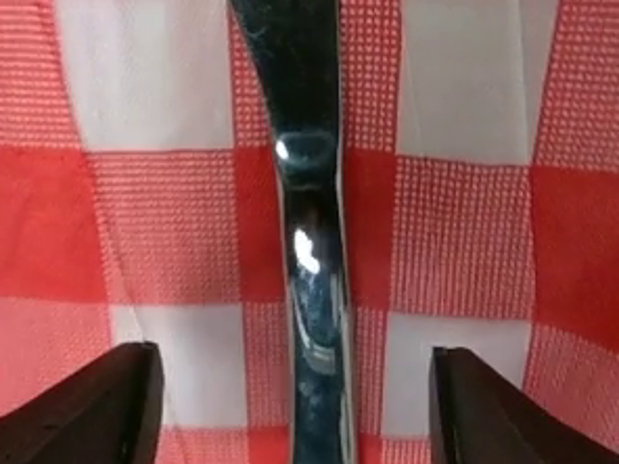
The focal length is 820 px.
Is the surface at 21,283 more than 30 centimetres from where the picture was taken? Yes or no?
no
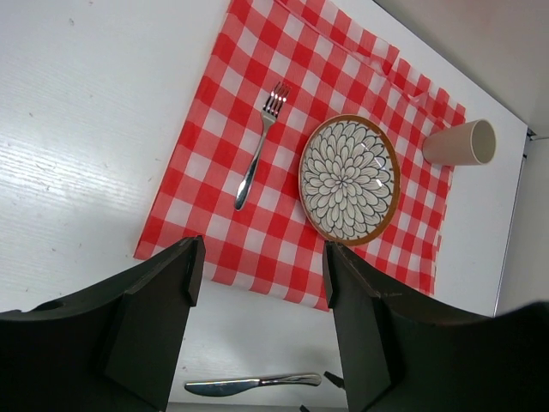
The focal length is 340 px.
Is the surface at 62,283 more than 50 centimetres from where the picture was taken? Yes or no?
no
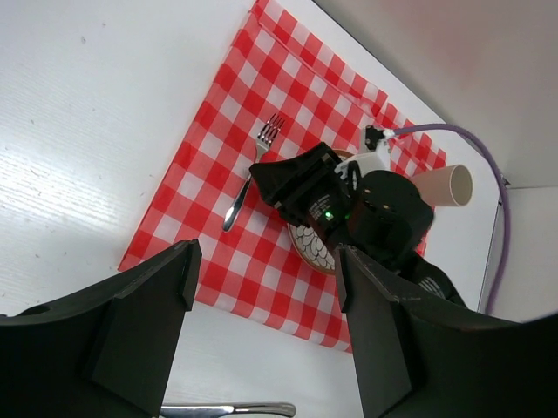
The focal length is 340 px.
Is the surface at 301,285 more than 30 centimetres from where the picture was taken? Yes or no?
yes
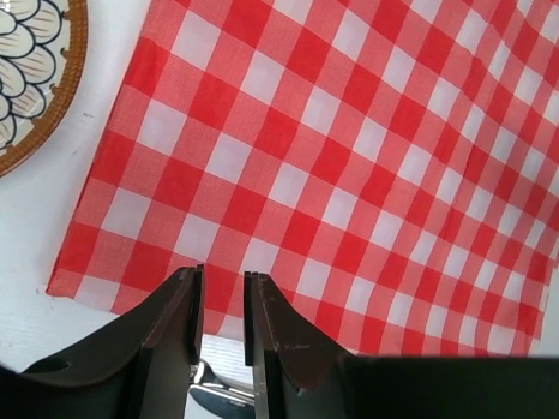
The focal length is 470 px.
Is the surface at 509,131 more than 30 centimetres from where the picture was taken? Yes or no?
yes
